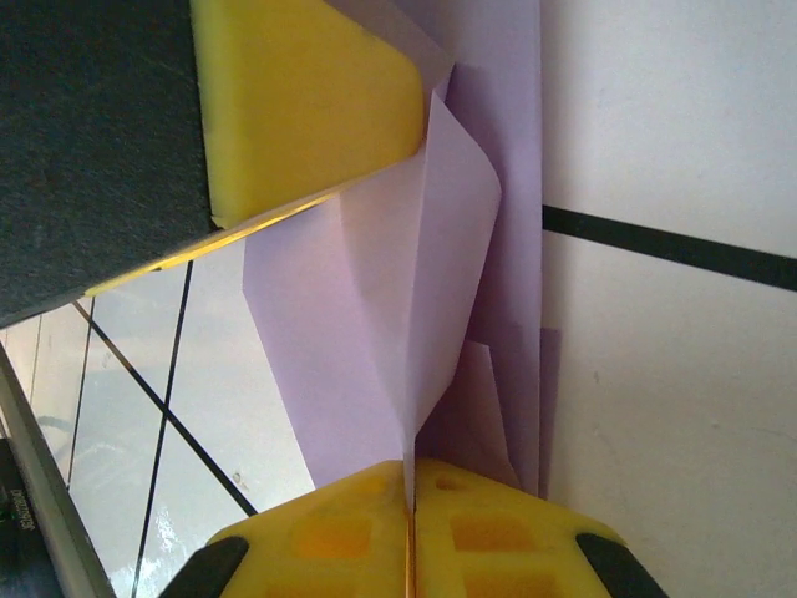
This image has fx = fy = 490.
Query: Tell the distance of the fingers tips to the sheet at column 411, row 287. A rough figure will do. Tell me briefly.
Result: Around 4 centimeters, I'd say.
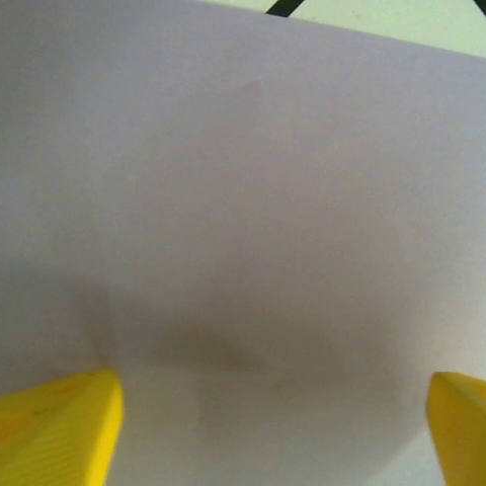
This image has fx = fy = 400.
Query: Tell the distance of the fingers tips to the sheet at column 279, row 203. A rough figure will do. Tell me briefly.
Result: Around 4 centimeters, I'd say.
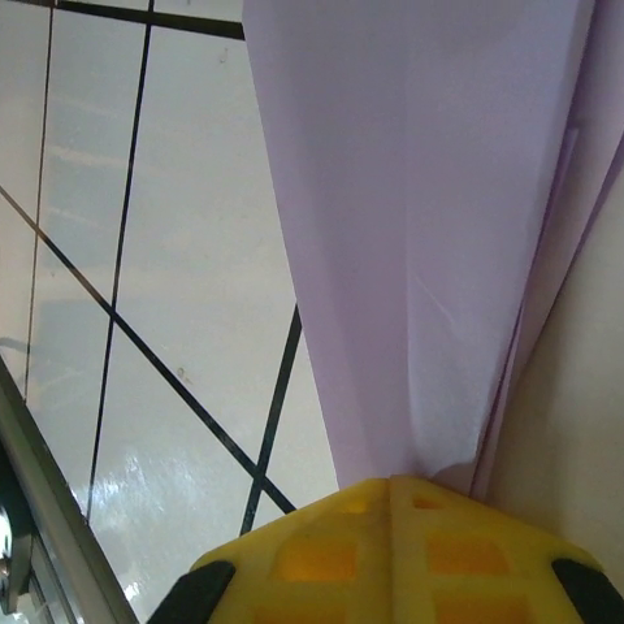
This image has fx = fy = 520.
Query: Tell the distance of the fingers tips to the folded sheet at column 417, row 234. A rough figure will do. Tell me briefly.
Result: Around 5 centimeters, I'd say.
